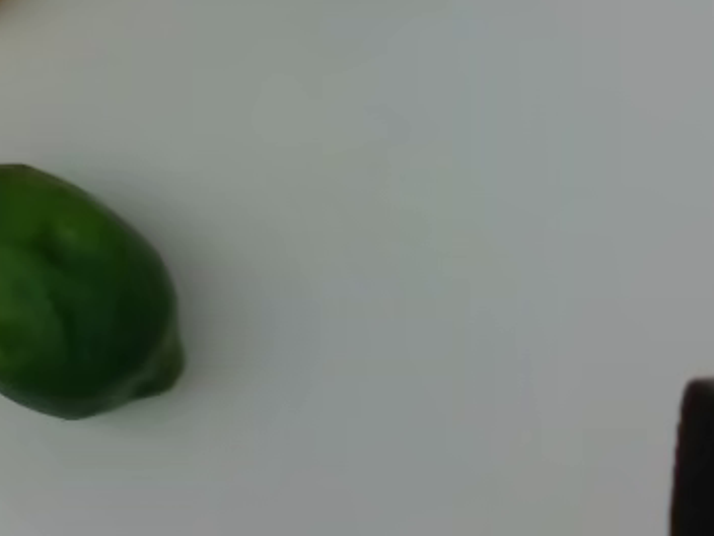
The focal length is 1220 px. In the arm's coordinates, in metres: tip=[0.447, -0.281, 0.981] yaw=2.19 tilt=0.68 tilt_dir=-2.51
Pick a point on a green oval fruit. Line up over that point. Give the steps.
Green oval fruit: pixel (37, 283)
Going straight down, the gripper lands at: (219, 491)
Offset right in the picture: about -0.047 m
Offset up in the picture: about 0.052 m
Picture right, in the arm's axes = (cos(yaw), sin(yaw)) = (cos(2.19), sin(2.19)) = (-0.580, 0.814)
Picture up, in the arm's axes = (-sin(yaw), cos(yaw)) = (-0.814, -0.580)
Move = offset right * picture right + offset up * picture up = -0.047 * (-0.580, 0.814) + 0.052 * (-0.814, -0.580) = (-0.015, -0.068) m
Goal = tip + move = (0.447, -0.281) + (-0.015, -0.068) = (0.432, -0.349) m
Length of the move = sqrt((-0.015)^2 + (-0.068)^2) = 0.070 m
Lined up to begin with (within 0.02 m)? 0.070 >= 0.02, so no
